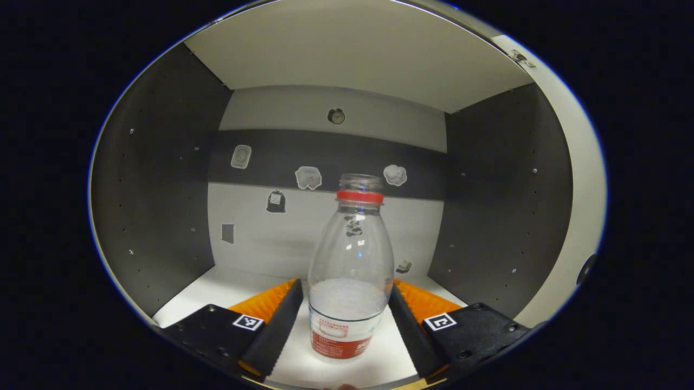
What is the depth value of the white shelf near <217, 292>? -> Around 19.4 cm.
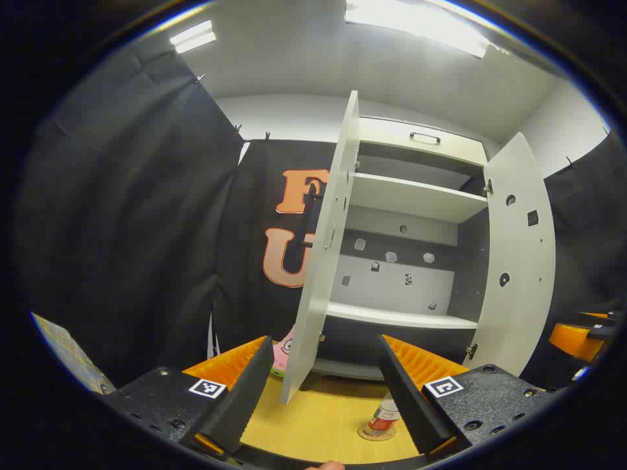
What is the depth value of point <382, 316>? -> Around 53.4 cm.
